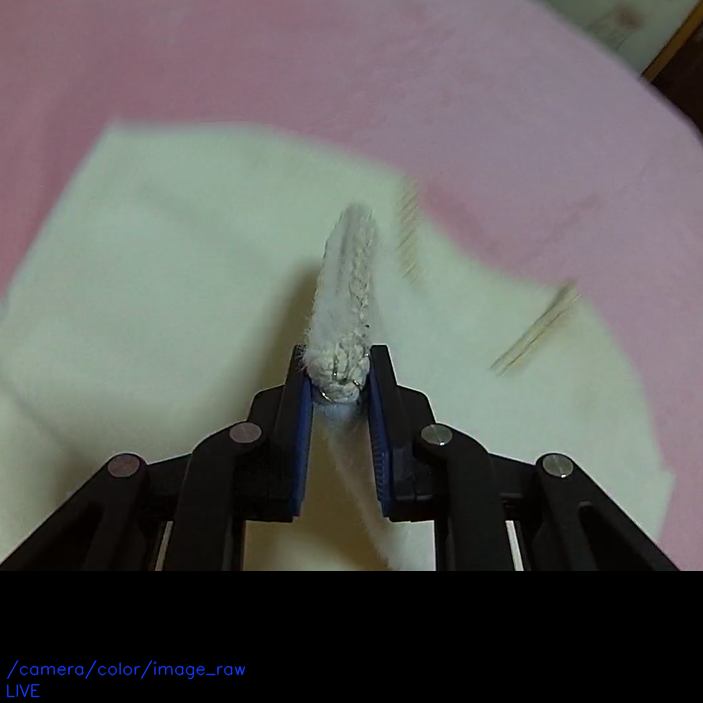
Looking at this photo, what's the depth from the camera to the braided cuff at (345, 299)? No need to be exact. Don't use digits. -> Thirteen centimetres.
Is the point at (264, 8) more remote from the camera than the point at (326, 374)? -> Yes.
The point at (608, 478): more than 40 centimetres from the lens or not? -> No.
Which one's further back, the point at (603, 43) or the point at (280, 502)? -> The point at (603, 43).
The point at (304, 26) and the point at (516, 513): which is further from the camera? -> The point at (304, 26).
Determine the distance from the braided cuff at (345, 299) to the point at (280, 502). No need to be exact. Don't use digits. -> Eight centimetres.
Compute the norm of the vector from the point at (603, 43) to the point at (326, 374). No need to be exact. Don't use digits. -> One hundred ninety-five centimetres.
